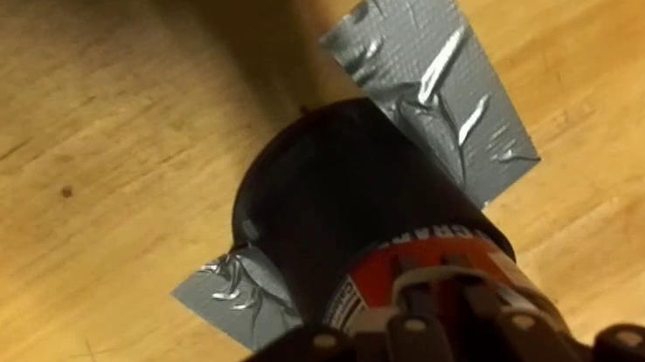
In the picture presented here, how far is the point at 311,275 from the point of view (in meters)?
0.221

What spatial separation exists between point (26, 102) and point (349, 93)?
0.116 metres

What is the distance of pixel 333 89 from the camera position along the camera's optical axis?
251 mm

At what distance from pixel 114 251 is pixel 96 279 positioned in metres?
0.015

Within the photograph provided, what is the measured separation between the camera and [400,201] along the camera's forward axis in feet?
0.721

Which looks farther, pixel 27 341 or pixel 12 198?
pixel 27 341

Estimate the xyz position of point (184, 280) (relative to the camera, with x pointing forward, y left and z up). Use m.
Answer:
(0.276, 0.060, -0.043)

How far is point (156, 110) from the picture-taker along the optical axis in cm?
23.1

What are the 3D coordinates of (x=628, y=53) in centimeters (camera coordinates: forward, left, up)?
(29.3, -13.8, 5.7)

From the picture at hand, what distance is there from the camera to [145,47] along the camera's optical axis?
0.218 metres

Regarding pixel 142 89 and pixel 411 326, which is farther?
pixel 142 89

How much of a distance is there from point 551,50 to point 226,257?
165 mm

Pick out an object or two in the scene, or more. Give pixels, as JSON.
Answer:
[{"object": "rubber band", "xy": [441, 273]}]

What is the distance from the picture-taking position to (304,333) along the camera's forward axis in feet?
0.389

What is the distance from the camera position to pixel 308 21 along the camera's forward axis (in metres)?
0.233

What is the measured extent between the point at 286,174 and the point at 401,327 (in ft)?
0.425

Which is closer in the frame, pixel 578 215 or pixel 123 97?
pixel 123 97

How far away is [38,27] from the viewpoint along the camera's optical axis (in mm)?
203
